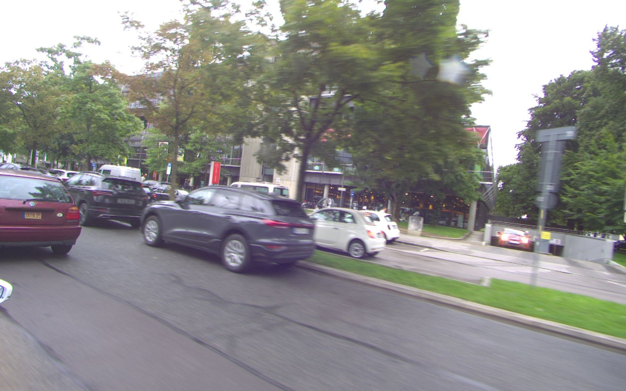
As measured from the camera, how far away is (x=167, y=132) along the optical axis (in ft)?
41.6

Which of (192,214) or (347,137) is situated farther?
(347,137)

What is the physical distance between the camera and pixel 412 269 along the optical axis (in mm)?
9427

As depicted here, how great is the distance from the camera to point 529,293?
287 inches

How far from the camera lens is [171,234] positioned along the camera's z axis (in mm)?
7522

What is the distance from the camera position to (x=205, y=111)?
12.0 meters

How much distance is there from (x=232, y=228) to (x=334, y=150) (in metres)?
5.78

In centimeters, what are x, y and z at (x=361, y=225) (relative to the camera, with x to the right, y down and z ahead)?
(147, 64, 1019)

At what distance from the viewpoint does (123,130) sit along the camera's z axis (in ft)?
55.2

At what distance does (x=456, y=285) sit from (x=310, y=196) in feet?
113

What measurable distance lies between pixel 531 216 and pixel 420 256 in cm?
3326

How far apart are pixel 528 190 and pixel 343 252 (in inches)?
1522

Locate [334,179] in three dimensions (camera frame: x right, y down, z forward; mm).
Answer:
(2300, -2718, 36877)

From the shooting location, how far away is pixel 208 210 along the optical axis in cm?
698

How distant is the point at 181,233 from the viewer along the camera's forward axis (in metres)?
7.28

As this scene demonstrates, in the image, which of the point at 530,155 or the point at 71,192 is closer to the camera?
the point at 71,192

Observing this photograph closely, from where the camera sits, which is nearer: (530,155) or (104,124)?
(104,124)

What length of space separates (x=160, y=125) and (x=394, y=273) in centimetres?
940

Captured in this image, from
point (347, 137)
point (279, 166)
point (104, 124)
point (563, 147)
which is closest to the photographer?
point (563, 147)

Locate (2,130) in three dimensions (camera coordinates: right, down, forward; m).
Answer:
(-20.82, -4.75, 21.49)

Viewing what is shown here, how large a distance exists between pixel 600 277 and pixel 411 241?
7.72 m

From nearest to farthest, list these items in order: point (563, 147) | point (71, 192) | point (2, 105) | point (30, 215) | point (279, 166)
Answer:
point (30, 215), point (71, 192), point (563, 147), point (279, 166), point (2, 105)

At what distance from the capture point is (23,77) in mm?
16613
